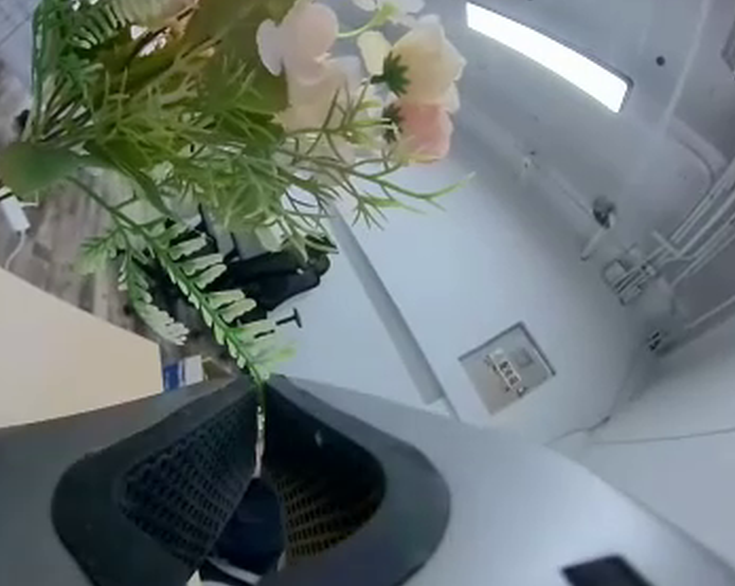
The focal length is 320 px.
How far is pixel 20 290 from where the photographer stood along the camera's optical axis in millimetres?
245

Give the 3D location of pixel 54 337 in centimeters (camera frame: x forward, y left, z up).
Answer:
(28.4, 38.5, -8.1)

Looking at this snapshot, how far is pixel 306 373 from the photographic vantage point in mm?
2613

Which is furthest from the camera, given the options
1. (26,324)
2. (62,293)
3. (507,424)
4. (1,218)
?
(507,424)

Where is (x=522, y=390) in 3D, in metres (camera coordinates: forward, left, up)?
(2.309, -1.093, -0.689)

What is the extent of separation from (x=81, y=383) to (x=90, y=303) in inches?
49.41

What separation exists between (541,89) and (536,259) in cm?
134.3

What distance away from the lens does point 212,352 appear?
227.0cm

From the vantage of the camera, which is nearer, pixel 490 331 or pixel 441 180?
pixel 490 331

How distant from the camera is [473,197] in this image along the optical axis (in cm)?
293.8

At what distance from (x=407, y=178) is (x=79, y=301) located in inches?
115.17

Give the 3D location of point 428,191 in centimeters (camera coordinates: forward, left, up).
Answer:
(303.6, -61.2, 93.7)

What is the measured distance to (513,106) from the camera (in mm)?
2655

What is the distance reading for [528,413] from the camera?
7.351ft

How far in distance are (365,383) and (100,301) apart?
6.333 feet

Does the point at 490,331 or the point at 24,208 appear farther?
the point at 490,331

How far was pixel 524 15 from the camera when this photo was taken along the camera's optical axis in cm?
195.4

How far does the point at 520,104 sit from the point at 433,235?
55.61 inches

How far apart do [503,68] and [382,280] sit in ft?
7.04

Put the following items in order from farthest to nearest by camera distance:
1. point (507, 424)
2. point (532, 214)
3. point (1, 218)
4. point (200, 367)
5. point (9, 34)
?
1. point (532, 214)
2. point (507, 424)
3. point (200, 367)
4. point (1, 218)
5. point (9, 34)

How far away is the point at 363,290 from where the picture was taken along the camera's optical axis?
282.2cm

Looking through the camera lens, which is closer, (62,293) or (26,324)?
(26,324)

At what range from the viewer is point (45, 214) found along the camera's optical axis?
0.98 m
